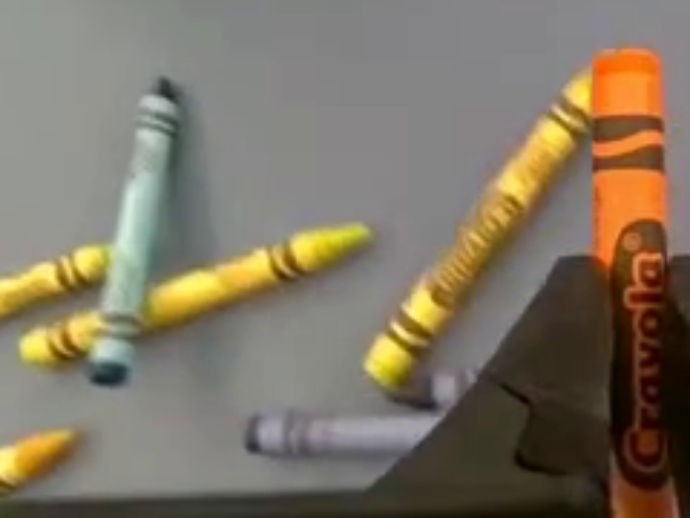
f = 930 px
Operator: What is the distance between the camera and the spot at <119, 421>? Measure in meters.
Robot: 0.24 m
Operator: need distance the spot at <286, 197> to the orange crayon seen at <625, 179>
Measure in meters.
Robot: 0.15 m
Operator: Seen from the camera, which is farther off, the spot at <257, 211> or the orange crayon seen at <625, 179>?
Robot: the spot at <257, 211>
Operator: 0.5 m: is the spot at <426, 280> farther than that from the camera? (yes/no)
Robot: no
Operator: Give me the direct distance from the spot at <475, 33> to the spot at <119, 421>. Measure in meters.
Robot: 0.13 m
Operator: Relative to the camera, is the spot at <530, 335> nearer than the spot at <343, 447>? (yes/no)
Robot: yes
